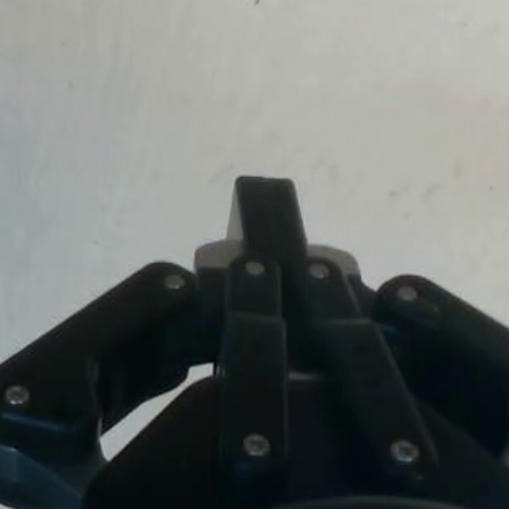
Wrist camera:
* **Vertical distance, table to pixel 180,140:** 0 centimetres
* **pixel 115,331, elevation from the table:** 25 centimetres
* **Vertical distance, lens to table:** 38 centimetres
